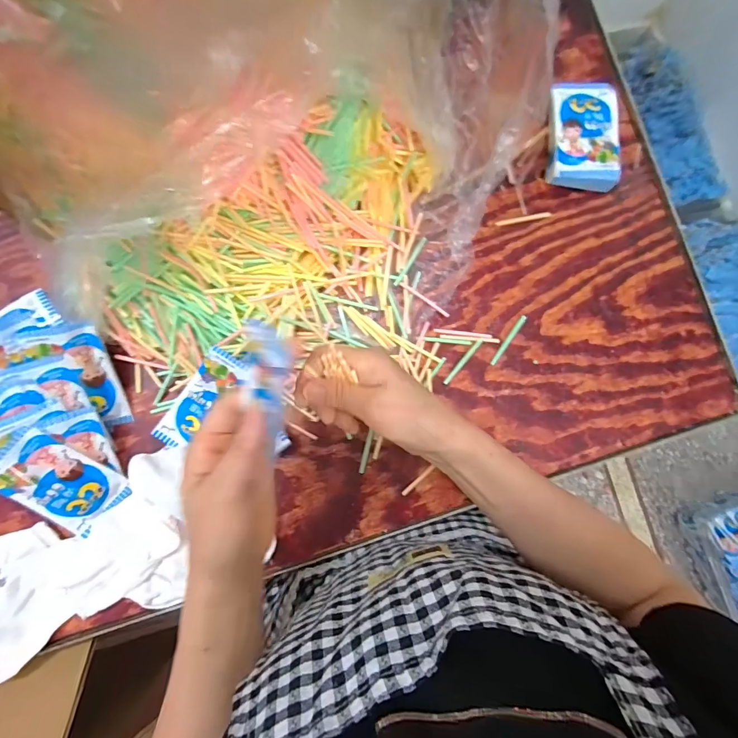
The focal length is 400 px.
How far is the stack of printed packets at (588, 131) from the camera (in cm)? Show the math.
Edges: (583, 83), (583, 190)
Real size ≈ 11.8 cm
Size in the image = 190 - 83 = 107 px
Depth = focal length × real size / size in the image = 400 × 11.8 / 107 = 44.1 cm
